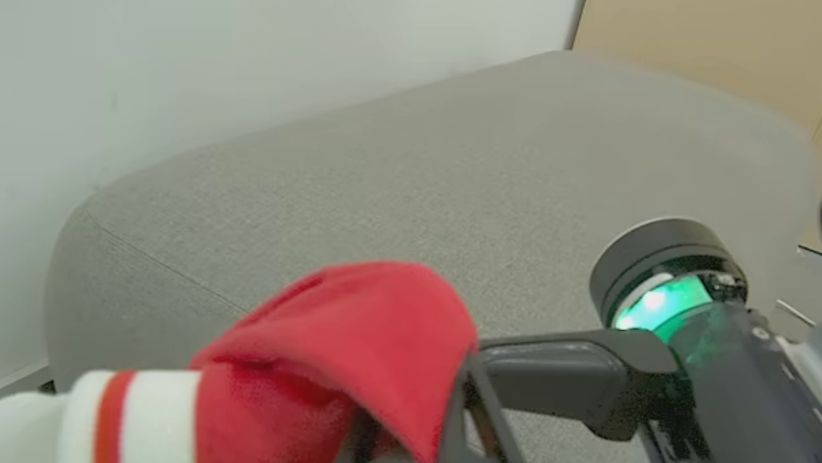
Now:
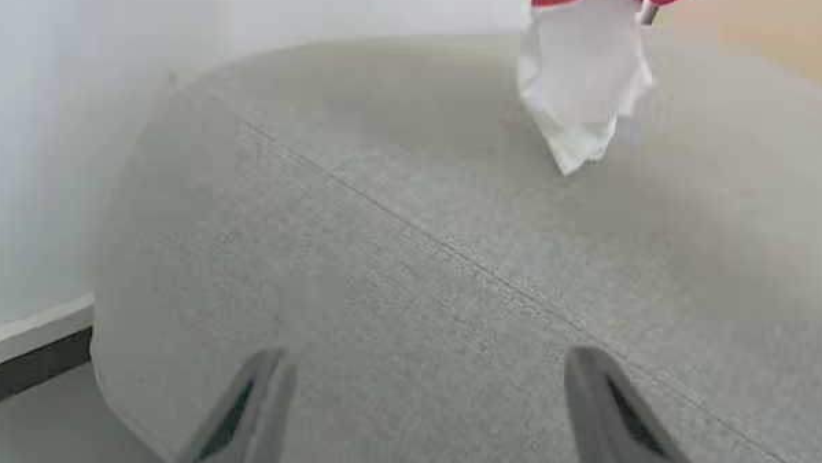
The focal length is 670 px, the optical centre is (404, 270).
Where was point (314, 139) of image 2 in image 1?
[146, 234]
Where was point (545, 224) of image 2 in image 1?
[280, 270]
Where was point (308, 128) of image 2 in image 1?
[144, 227]
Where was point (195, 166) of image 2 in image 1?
[83, 259]
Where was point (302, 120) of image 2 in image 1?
[141, 222]
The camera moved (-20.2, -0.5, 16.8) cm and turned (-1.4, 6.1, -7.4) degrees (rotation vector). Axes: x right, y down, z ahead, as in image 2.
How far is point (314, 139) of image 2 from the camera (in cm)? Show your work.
Same point in image 1: (146, 234)
Lens distortion: small
Corrected for the turn = (146, 234) rotated by (1.4, -6.1, 7.4) degrees = (68, 176)
Shift in x = 68 − 314 = -246 px
Pixels from centre = 68 − 404 = -336 px
Depth = (focal length × move right − pixels from centre × move ahead) ÷ shift = (670 × (-20.2) − (-336) × 16.8) ÷ (-246) = (-13534 − (-5644.8)) ÷ (-246) = -7889.2 ÷ (-246) = 32.1 cm
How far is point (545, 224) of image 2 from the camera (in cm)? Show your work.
Same point in image 1: (280, 270)
Lens distortion: small
Corrected for the turn = (280, 270) rotated by (1.4, -6.1, 7.4) degrees = (207, 232)
Shift in x = 207 − 545 = -338 px
Pixels from centre = 207 − 404 = -197 px
Depth = (focal length × move right − pixels from centre × move ahead) ÷ shift = (670 × (-20.2) − (-197) × 16.8) ÷ (-338) = (-13534 − (-3309.6)) ÷ (-338) = -10224.4 ÷ (-338) = 30.2 cm
